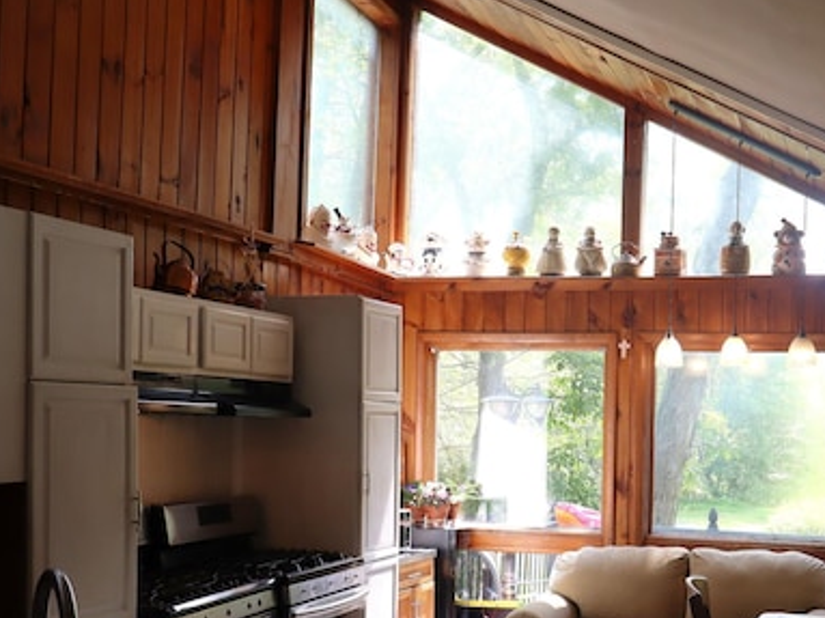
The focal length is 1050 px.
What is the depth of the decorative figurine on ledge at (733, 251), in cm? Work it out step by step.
Endpoints: (735, 220), (734, 276)
Actual size ≈ 32.1 cm
Size in pixels = √((735 − 734)² + (276 − 220)²) = 56 px
Distance = focal length × actual size / size in pixels = 1050 × 32.1 / 56 = 601.9 cm
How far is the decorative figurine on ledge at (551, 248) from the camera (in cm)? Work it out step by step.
Endpoints: (551, 226), (551, 277)
Actual size ≈ 30.0 cm
Size in pixels = 277 − 226 = 51 px
Distance = focal length × actual size / size in pixels = 1050 × 30.0 / 51 = 617.6 cm
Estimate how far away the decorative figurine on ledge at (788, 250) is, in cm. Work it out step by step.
Endpoints: (787, 218), (787, 275)
Actual size ≈ 32.5 cm
Size in pixels = 275 − 218 = 57 px
Distance = focal length × actual size / size in pixels = 1050 × 32.5 / 57 = 598.7 cm
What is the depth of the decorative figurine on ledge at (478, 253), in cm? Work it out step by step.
Endpoints: (479, 231), (473, 276)
Actual size ≈ 27.4 cm
Size in pixels = √((479 − 473)² + (276 − 231)²) = 45 px
Distance = focal length × actual size / size in pixels = 1050 × 27.4 / 45 = 639.3 cm
